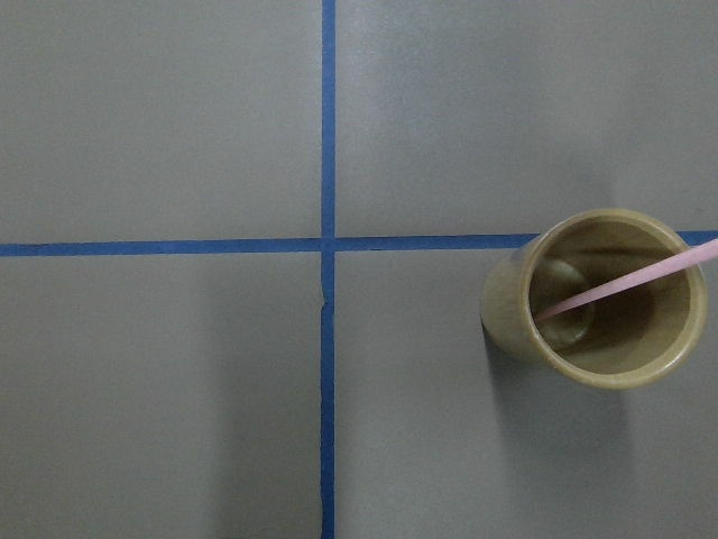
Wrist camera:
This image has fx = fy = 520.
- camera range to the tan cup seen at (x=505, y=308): 271 mm
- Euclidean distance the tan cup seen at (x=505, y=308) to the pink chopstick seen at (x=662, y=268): 74 mm
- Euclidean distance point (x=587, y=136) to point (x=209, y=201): 281 mm
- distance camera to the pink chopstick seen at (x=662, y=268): 241 mm
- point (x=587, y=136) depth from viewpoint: 373 mm
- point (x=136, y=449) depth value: 379 mm
